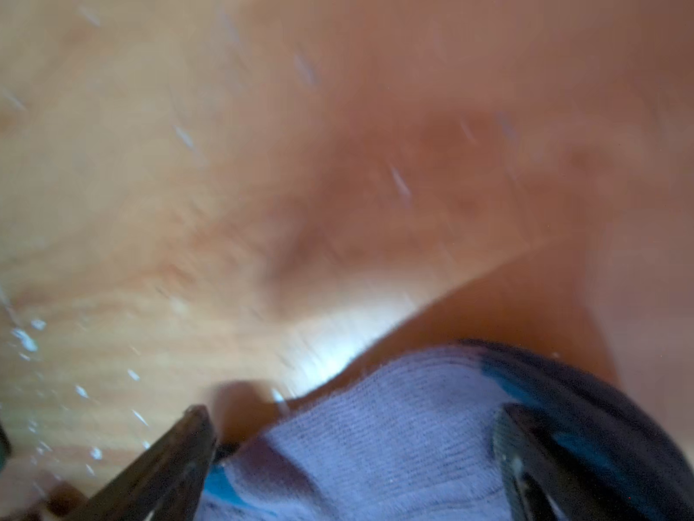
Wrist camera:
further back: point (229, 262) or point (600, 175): point (229, 262)
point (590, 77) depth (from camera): 3 in
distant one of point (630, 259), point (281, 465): point (281, 465)
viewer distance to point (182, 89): 4 in
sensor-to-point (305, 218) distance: 4 in
